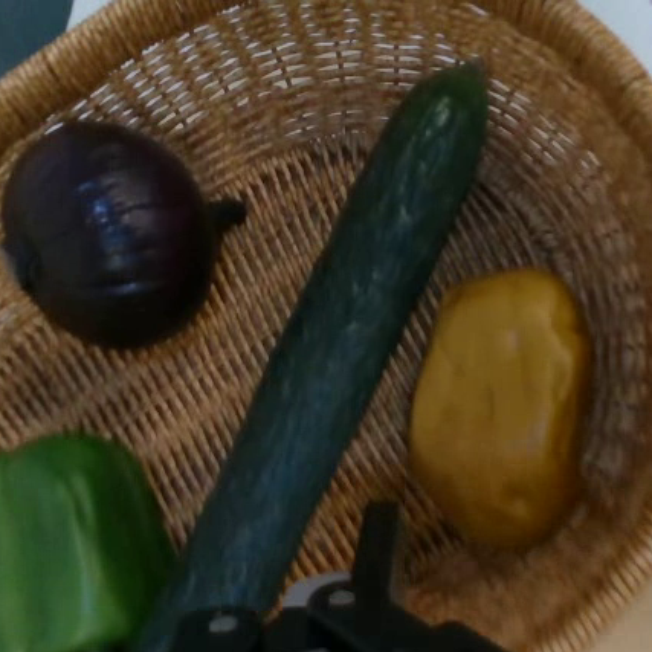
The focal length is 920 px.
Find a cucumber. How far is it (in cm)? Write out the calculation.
Position in the image: (373, 271)
Opposite edges: (259, 386), (355, 433)
Size in the image = √((355 − 259)² + (433 − 386)²) = 107 px
True size ≈ 3.7 cm
Distance = focal length × true size ÷ size in the image = 920 × 3.7 ÷ 107 = 31.8 cm
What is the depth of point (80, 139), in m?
0.313
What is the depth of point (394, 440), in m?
0.351
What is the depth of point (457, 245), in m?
0.358
